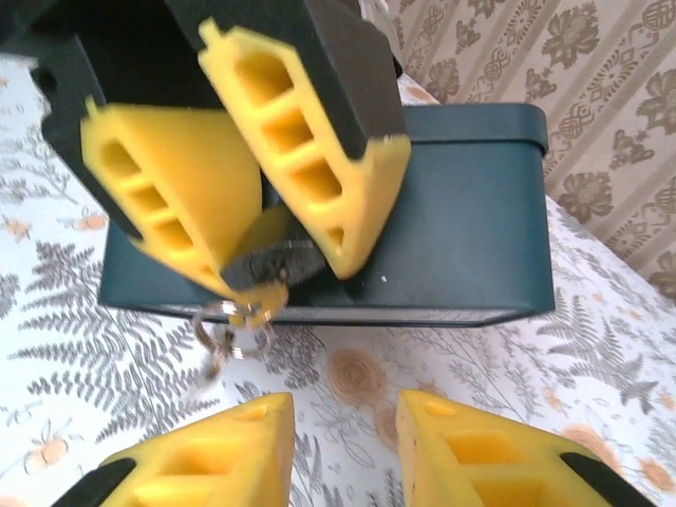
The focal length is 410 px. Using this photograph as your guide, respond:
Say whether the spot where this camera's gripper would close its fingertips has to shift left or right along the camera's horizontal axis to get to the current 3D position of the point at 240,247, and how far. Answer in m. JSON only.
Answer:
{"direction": "left", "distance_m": 0.029}

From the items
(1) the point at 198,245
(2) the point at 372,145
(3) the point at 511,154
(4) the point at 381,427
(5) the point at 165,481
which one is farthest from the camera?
(4) the point at 381,427

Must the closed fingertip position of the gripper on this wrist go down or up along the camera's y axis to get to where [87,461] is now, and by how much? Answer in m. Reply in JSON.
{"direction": "down", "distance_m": 0.064}

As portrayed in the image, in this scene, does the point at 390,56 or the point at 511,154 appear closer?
the point at 390,56

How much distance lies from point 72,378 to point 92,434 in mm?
34

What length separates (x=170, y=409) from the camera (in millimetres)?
222

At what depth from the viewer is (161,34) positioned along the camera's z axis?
10.8cm

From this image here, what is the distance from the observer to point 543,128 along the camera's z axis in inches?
5.58

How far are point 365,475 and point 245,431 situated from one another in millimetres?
186

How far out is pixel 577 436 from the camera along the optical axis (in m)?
0.291

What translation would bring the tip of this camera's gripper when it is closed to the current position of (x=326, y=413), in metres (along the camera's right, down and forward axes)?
(-0.010, 0.061, 0.154)

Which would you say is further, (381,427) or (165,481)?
(381,427)

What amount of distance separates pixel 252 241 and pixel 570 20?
55.7cm

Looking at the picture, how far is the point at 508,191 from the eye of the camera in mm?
138

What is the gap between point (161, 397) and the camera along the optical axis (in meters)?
0.224

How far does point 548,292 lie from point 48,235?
11.71 inches

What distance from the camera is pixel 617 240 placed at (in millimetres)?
503

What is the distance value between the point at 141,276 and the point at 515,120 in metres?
0.144

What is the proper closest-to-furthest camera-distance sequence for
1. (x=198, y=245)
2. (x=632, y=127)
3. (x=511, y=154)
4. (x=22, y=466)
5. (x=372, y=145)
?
(x=372, y=145) → (x=198, y=245) → (x=511, y=154) → (x=22, y=466) → (x=632, y=127)

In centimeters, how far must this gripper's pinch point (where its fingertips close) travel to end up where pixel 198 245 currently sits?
5.8

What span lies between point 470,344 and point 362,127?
27.3cm

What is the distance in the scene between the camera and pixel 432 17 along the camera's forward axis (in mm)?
643

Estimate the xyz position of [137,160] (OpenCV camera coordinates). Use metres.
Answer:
(-0.050, -0.023, 0.100)

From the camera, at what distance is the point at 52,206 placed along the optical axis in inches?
11.34

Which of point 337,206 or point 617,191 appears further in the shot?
point 617,191

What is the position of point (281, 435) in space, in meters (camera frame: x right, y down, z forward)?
(-0.011, 0.033, 0.075)

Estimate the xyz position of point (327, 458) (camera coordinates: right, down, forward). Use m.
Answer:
(-0.007, 0.115, 0.230)
